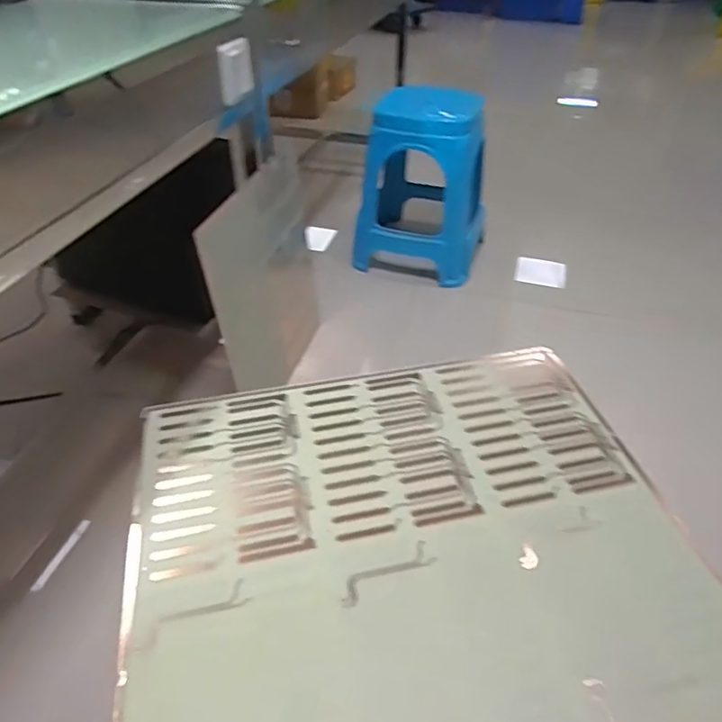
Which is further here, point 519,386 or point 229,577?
point 519,386

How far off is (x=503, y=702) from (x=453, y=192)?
1288 millimetres

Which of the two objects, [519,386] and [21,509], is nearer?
[519,386]

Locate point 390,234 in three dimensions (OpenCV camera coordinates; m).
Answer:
(0.085, -0.366, 1.608)

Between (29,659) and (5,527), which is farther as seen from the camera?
(5,527)

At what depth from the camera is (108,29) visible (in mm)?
1085

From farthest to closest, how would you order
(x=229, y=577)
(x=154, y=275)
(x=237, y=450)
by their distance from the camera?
(x=154, y=275)
(x=237, y=450)
(x=229, y=577)

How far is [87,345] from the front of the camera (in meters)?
1.490

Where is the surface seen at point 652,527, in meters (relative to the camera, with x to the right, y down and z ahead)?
(0.260, 0.149, 0.497)

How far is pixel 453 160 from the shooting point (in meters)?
1.425

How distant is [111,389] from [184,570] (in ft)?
2.664

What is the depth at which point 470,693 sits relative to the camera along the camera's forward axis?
1.325ft

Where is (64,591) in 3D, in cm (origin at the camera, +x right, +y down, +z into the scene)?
(-50.4, 39.3, 94.6)

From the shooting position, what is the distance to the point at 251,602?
457 millimetres

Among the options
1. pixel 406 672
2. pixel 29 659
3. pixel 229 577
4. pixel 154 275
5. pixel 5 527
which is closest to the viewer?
pixel 406 672

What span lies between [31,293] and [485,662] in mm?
1316

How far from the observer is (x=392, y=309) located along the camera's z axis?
4.949 feet

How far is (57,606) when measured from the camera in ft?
3.020

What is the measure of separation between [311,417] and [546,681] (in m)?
0.324

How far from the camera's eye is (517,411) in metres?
0.610

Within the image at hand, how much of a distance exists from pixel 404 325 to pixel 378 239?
304 millimetres

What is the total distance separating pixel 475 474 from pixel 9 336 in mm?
1230

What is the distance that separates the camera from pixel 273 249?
1.116 meters
